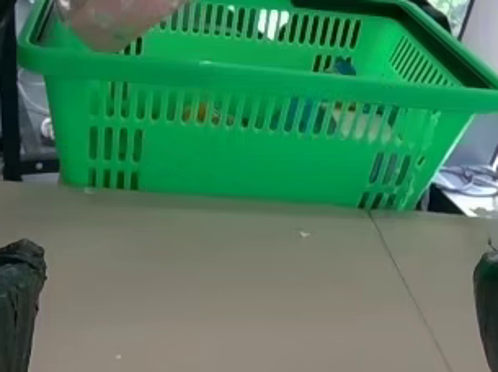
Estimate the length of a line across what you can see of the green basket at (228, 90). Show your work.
Actual size ≈ 38.4 cm
Endpoints: (25, 68), (472, 118)
Size in pixels = √((472 - 25)² + (118 - 68)²) = 450 px
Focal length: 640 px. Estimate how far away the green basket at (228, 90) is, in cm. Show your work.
Depth = focal length · actual size / size in pixels = 640 · 38.4 / 450 = 54.6 cm
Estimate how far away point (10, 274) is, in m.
0.089
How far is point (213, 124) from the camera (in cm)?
54.5
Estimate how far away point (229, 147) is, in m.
0.560
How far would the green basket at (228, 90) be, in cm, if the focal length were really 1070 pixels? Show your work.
Depth = focal length · actual size / size in pixels = 1070 · 38.4 / 450 = 91.3 cm
